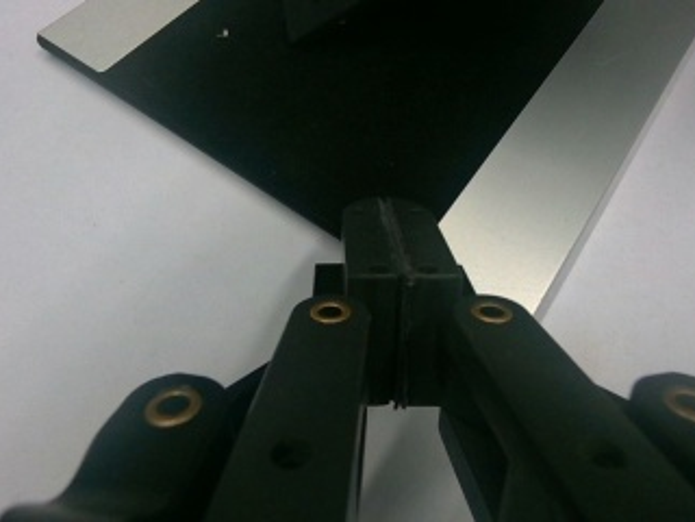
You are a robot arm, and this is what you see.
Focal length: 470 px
1. Camera distance of the spot at pixel (257, 164)?
A. 29 centimetres
B. 19 centimetres
C. 12 centimetres
C
2. From this vantage point, how far off is the spot at pixel (544, 368)?
A. 12 centimetres
B. 6 centimetres
B
3. Are the camera and the spot at pixel (55, 288) separated by more than 25 centimetres?
A. No
B. Yes
A
4. camera distance: the spot at pixel (378, 320) less than the spot at pixel (111, 336)?
A. No
B. Yes
B
5. What's the depth of the spot at pixel (648, 48) in this frame?
A. 8 centimetres
B. 2 centimetres
C. 4 centimetres
D. 15 centimetres
D
